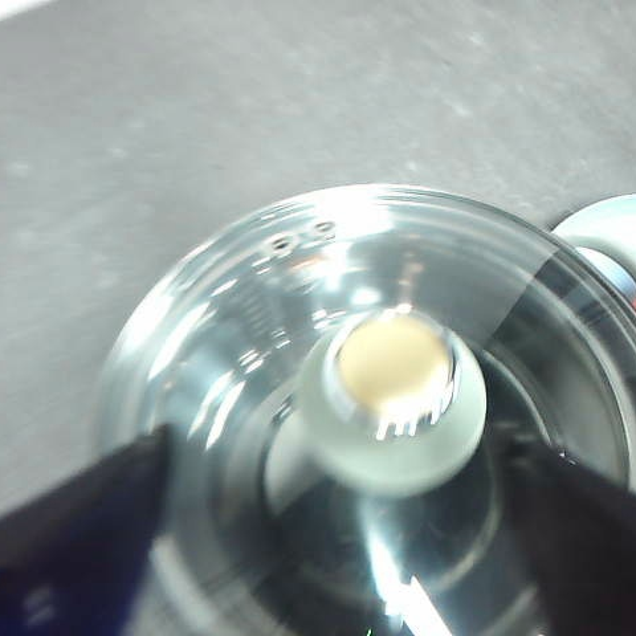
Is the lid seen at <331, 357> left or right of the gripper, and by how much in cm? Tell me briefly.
Roughly 0.1 cm left for the lid seen at <331, 357>.

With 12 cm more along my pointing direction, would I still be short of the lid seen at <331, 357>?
No.

